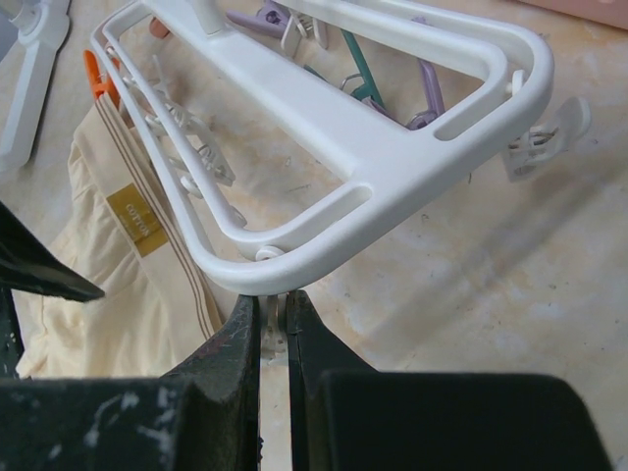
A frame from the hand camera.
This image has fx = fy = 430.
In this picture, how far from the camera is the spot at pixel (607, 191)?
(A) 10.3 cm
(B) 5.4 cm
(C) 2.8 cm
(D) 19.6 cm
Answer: D
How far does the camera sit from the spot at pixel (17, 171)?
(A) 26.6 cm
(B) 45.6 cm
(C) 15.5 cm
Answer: B
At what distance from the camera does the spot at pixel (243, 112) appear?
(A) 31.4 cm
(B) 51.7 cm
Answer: A
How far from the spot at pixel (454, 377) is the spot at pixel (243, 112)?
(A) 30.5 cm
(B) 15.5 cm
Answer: A
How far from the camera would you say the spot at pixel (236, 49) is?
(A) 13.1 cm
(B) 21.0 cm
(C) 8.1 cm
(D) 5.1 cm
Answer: B
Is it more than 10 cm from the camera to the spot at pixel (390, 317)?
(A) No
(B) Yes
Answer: B
